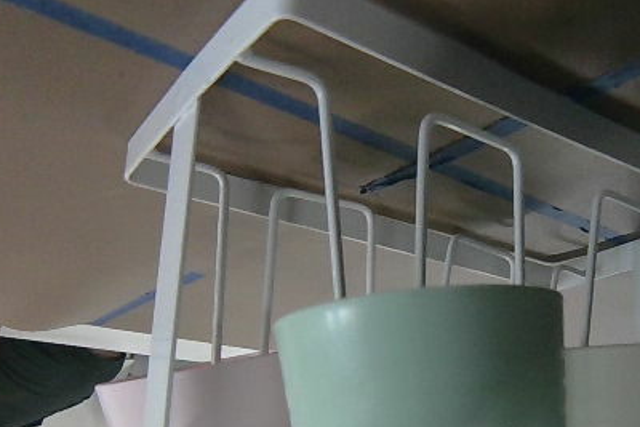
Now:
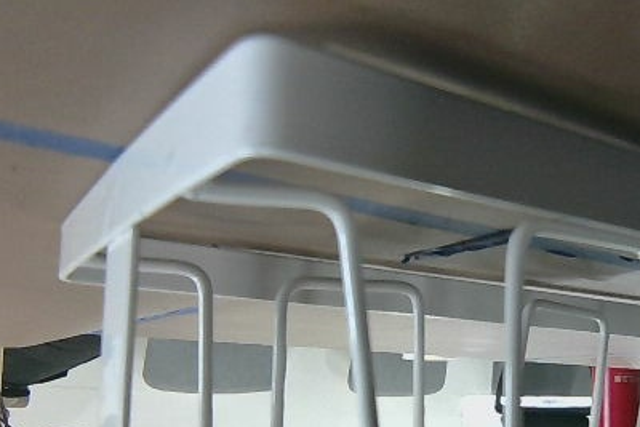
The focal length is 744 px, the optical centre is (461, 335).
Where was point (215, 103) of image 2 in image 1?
[260, 0]
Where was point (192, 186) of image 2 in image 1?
[243, 50]
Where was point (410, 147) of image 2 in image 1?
[358, 28]
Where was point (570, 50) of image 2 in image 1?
out of view
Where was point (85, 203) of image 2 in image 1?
[156, 110]
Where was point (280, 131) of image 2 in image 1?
[294, 7]
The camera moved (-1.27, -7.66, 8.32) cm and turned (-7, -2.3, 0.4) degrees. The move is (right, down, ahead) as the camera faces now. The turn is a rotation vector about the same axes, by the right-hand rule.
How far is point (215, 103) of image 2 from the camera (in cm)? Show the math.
In image 1: (260, 0)
Lens distortion: small
Without the rotation = (260, 0) rotated by (7, 2.3, -0.4) degrees = (277, -111)
Shift in y = -111 − 103 = -214 px
Pixels from centre = -111 − 335 = -446 px
Depth = (focal length × move down − pixels from centre × move ahead) ÷ shift = (744 × (-7.66) − (-446) × 8.32) ÷ (-214) = (-5699.04 − (-3710.72)) ÷ (-214) = -1988.32 ÷ (-214) = 9.3 cm
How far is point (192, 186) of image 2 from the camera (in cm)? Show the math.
In image 1: (243, 50)
Lens distortion: small
Without the rotation = (243, 50) rotated by (7, 2.3, -0.4) degrees = (261, -54)
Shift in y = -54 − 186 = -240 px
Pixels from centre = -54 − 335 = -389 px
Depth = (focal length × move down − pixels from centre × move ahead) ÷ shift = (744 × (-7.66) − (-389) × 8.32) ÷ (-240) = (-5699.04 − (-3236.48)) ÷ (-240) = -2462.56 ÷ (-240) = 10.3 cm
